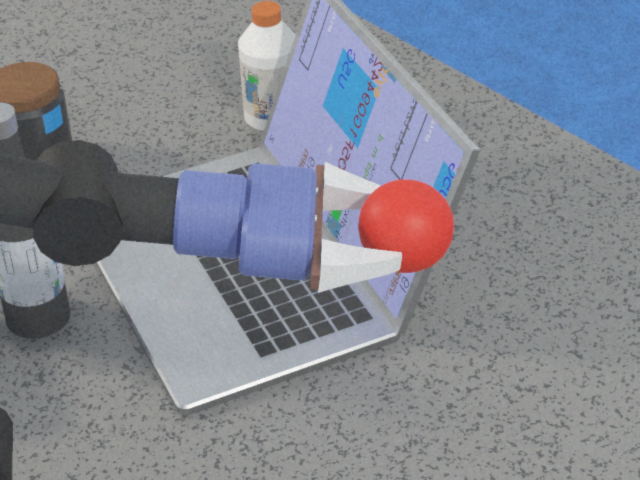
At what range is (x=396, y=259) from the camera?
106.6cm

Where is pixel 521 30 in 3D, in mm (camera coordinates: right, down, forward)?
(404, -421, 3156)

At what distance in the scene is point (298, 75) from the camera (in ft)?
5.12

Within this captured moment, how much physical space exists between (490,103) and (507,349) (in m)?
0.38

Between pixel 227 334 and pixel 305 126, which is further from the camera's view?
pixel 305 126

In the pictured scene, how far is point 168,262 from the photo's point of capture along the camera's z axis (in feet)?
4.90

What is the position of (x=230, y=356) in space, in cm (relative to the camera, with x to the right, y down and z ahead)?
(-7.9, 10.3, 139.2)

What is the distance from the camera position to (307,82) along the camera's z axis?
60.85 inches

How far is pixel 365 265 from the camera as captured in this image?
105.5 centimetres

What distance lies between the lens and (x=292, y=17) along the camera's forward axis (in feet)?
6.04

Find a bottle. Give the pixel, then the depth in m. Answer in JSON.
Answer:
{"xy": [263, 61], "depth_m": 1.614}

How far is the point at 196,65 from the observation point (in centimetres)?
177.2

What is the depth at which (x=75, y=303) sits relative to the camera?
1.47 metres

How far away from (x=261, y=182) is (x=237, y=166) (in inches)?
20.20

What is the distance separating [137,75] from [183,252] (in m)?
0.71

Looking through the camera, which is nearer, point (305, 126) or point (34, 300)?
point (34, 300)

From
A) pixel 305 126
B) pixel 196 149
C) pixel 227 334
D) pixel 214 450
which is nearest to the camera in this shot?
pixel 214 450

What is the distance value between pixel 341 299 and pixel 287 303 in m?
0.05
